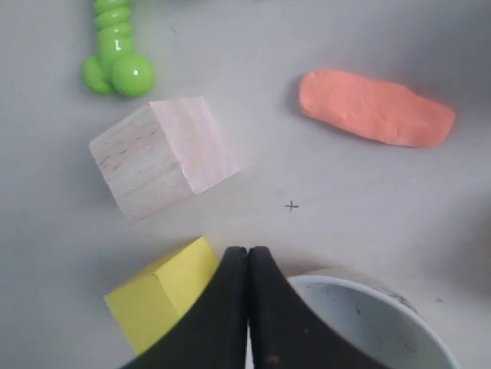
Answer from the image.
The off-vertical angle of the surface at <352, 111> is 84 degrees.
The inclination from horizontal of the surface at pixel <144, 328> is 1 degree.
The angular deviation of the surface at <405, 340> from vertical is 51 degrees.
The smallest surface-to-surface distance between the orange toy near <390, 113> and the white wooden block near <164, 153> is 2.4 inches.
